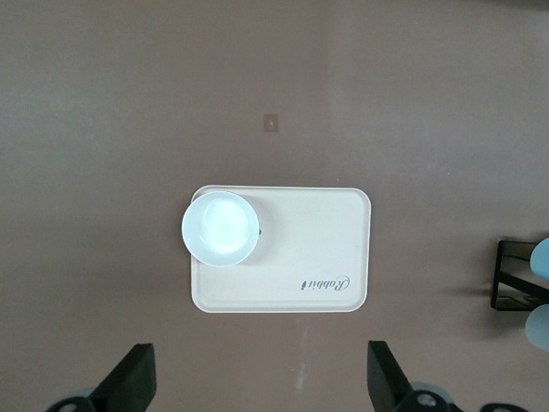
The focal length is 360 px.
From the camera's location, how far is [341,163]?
2.022ft

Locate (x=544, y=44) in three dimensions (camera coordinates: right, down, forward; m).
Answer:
(0.473, -0.283, 0.615)

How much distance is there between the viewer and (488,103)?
2.032 ft

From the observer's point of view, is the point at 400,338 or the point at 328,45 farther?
the point at 400,338

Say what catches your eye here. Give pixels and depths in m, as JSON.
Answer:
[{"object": "bowl", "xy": [220, 228], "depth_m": 0.597}, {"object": "tray", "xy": [311, 255], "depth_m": 0.626}]

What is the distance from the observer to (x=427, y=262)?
0.64 m

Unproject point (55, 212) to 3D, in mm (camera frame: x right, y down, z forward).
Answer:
(-362, 10, 601)

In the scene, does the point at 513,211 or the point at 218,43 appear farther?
the point at 513,211

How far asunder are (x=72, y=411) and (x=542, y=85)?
79.3 cm

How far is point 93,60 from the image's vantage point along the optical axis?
583 mm

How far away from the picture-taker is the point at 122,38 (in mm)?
582

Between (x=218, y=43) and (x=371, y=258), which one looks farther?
(x=371, y=258)

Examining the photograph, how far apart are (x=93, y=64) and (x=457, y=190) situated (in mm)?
650

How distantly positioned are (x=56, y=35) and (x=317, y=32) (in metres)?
0.42

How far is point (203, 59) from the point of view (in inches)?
23.26

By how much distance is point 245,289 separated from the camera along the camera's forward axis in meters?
0.63

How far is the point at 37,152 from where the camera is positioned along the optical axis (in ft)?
1.94

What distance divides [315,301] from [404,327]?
6.92 inches
